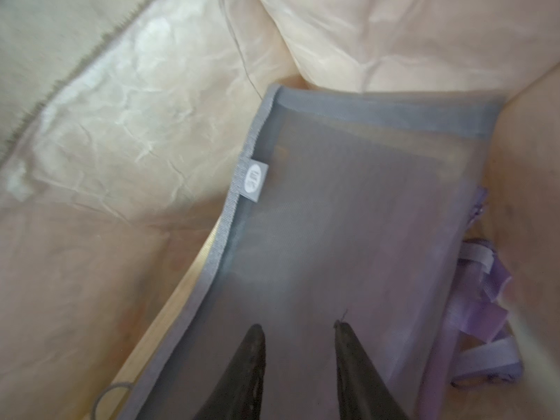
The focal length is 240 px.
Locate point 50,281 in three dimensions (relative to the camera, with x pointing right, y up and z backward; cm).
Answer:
(-12.5, -3.7, -14.0)

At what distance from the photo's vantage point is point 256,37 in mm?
118

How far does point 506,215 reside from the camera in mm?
113

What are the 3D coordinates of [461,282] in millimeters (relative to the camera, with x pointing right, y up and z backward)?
(105, -39, -128)

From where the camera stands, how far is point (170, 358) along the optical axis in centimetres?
14.0

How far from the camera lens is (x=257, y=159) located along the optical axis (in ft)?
0.456

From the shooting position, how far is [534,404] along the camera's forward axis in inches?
3.95

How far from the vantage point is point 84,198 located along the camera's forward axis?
161mm

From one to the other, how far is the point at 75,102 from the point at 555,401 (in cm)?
26.3

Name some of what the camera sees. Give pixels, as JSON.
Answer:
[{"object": "pencil pouch", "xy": [348, 224]}]

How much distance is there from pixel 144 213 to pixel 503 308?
0.242m

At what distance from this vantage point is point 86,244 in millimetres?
159

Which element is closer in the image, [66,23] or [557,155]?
[557,155]

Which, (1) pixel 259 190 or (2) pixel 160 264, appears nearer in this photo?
(1) pixel 259 190

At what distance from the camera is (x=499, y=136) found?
0.102 metres

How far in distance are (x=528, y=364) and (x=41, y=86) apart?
267 mm

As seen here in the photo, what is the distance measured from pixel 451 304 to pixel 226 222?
13.6 centimetres

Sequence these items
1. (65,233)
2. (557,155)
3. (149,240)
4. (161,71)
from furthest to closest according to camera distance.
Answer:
(149,240)
(65,233)
(161,71)
(557,155)
